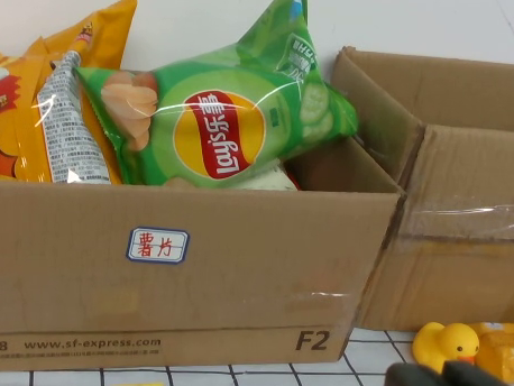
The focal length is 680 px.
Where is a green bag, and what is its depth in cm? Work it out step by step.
Location: (205, 119)
Edges: (114, 144), (314, 57)
Size in pixels = sqrt((314 - 114)^2 + (144 - 57)^2) = 218 px
Actual size: about 15.0 cm
Depth = focal length * actual size / size in pixels = 680 * 15.0 / 218 = 46.8 cm
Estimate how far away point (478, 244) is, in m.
0.52
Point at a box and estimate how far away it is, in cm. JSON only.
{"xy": [480, 247], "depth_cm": 51.8}
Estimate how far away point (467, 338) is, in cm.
51.4
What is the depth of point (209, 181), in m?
0.47
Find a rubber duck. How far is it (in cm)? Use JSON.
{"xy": [438, 343], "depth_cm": 52.5}
